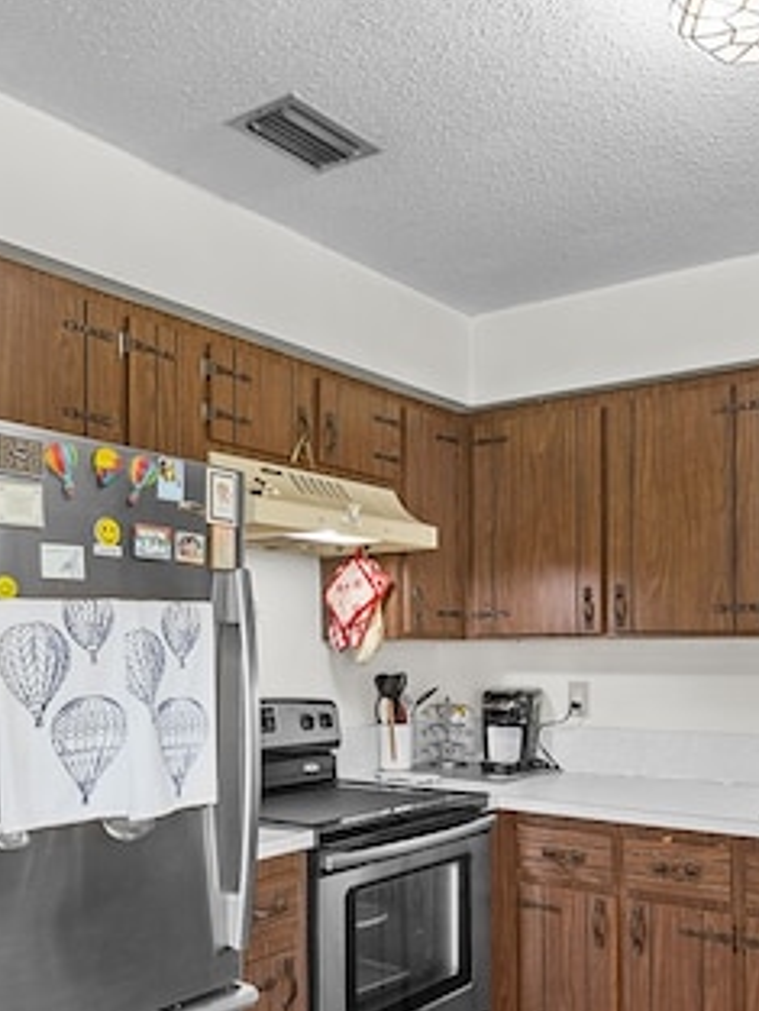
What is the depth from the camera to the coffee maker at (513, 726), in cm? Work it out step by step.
Edge pixels: (509, 688), (509, 774)
Physical span parallel to the image plane: about 30.3 cm
Span in pixels = 774 - 688 = 86 px
Focal length: about 1090 px
Distance = focal length * physical span / span in pixels = 1090 * 30.3 / 86 = 384.0 cm
